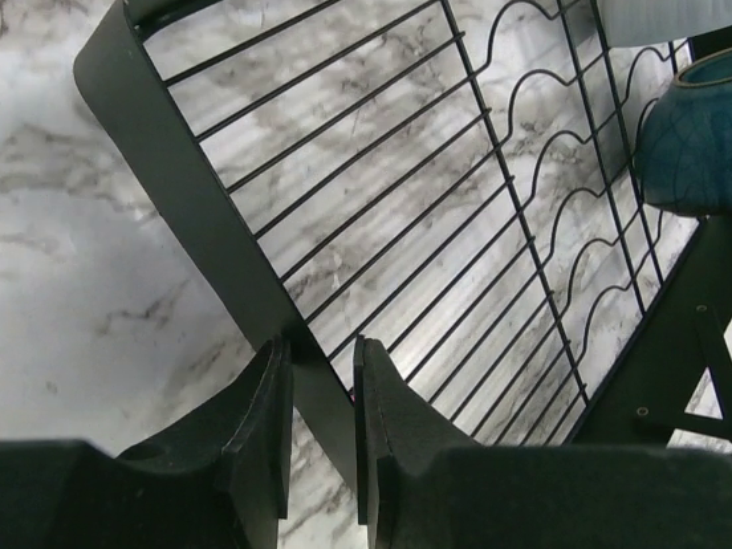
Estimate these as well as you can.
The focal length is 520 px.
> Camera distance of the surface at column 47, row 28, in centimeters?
15.0 cm
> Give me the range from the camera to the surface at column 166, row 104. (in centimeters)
12.3 cm
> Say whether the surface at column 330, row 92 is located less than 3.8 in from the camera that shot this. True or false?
false
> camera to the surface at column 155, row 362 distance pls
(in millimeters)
174 mm
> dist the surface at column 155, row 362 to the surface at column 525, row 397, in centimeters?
23.0 cm
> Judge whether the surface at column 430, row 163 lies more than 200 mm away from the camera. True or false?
true
